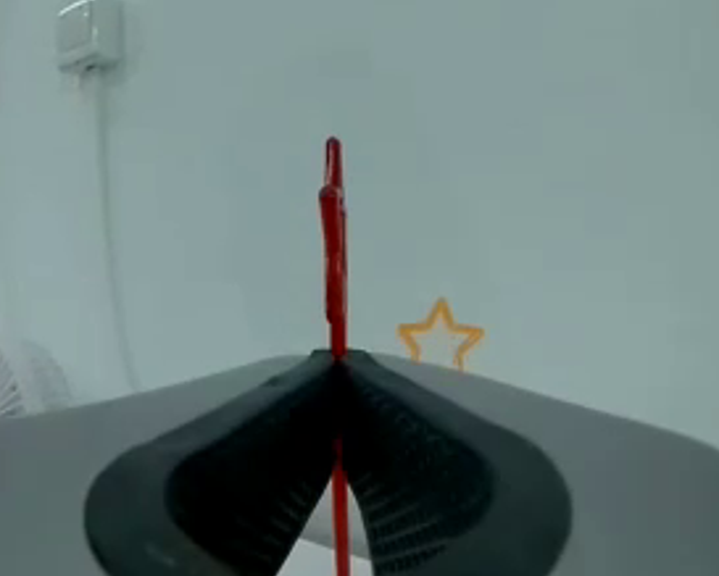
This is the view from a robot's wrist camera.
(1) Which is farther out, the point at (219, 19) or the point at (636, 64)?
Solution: the point at (219, 19)
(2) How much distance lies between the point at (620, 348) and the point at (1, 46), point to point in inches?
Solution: 34.9 inches
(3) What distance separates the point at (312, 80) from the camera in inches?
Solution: 12.0 inches
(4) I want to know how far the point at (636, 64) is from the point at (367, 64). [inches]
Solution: 8.3 inches
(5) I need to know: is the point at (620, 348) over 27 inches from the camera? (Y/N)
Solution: N
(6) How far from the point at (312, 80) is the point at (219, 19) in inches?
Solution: 5.1 inches
